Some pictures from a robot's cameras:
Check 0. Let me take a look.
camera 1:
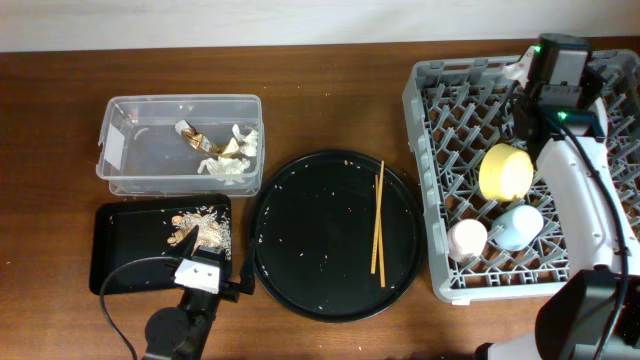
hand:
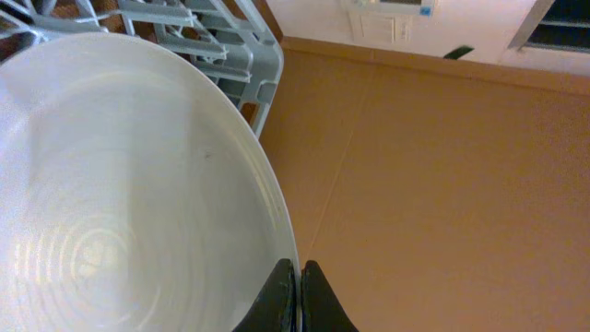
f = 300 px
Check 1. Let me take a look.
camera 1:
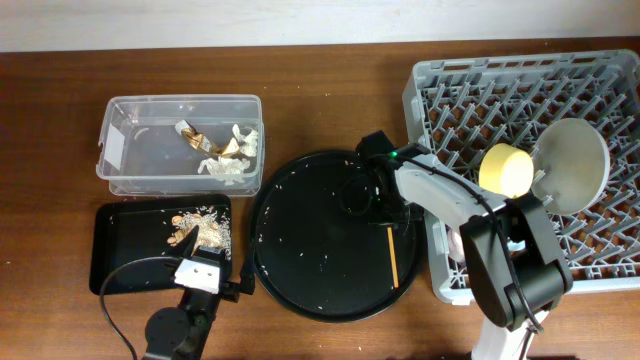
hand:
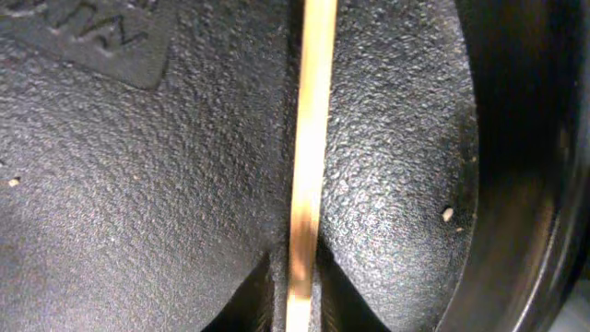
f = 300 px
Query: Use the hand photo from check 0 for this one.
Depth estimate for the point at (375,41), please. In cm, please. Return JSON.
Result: {"answer_cm": 48.5}
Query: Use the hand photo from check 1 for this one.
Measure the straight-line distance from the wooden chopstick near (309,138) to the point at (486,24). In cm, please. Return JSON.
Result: {"answer_cm": 4.4}
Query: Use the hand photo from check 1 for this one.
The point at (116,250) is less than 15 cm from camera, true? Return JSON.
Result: {"answer": true}
